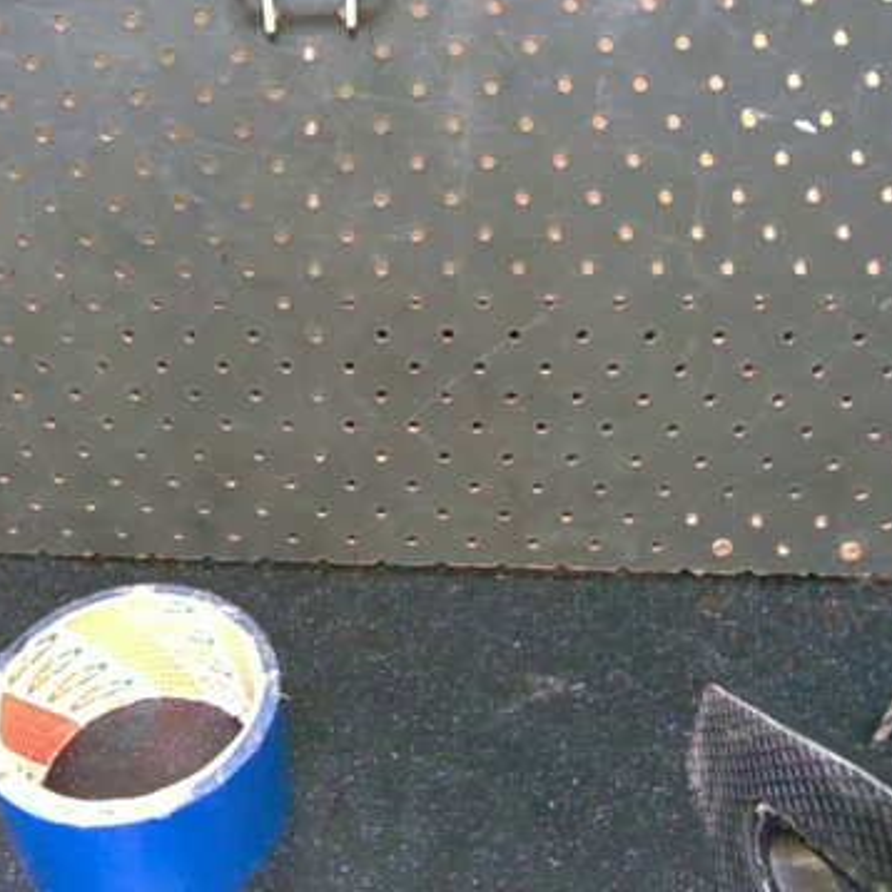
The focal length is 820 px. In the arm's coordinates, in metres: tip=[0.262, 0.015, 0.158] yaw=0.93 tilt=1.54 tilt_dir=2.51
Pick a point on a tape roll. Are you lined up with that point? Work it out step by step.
Tape roll: pixel (135, 741)
Going straight down, the gripper lands: below the picture
Gap right in the picture ≈ -0.075 m
Gap up in the picture ≈ 0.120 m
Picture right, in the arm's axes = (cos(yaw), sin(yaw)) = (cos(0.93), sin(0.93)) = (0.598, 0.802)
Picture up, in the arm's axes = (-sin(yaw), cos(yaw)) = (-0.802, 0.598)
Move = gap right * picture right + gap up * picture up = -0.075 * (0.598, 0.802) + 0.120 * (-0.802, 0.598) = (-0.141, 0.012) m
Target = tip + move = (0.262, 0.015) + (-0.141, 0.012) = (0.121, 0.027) m
Distance to move = sqrt((-0.141)^2 + 0.012^2) = 0.142 m
Lined up (within 0.02 m)? 0.142 >= 0.02, so no
